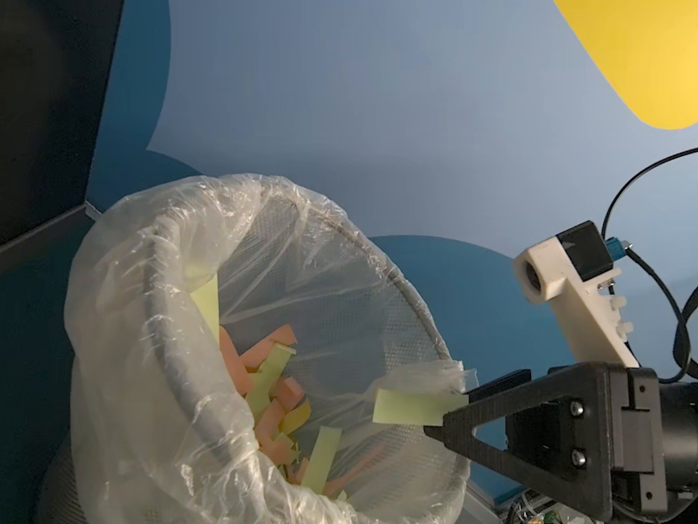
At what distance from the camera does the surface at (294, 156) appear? roughly 21.0 inches
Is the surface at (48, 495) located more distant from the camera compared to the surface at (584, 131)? nope
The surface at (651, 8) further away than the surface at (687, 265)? nope
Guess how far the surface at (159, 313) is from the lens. roughly 7.7 inches
